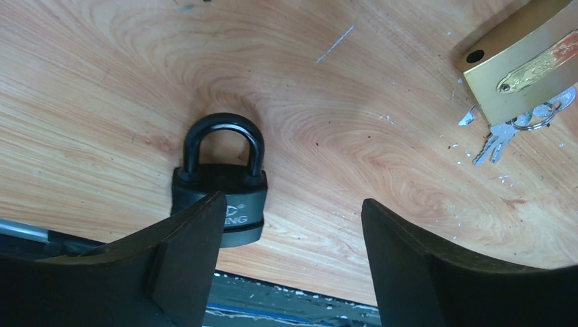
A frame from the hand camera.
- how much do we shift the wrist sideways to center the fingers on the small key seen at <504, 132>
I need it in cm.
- It's 12.6 cm to the right.
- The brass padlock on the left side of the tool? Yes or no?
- no
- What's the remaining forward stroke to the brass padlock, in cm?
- I'd say 3.8 cm.
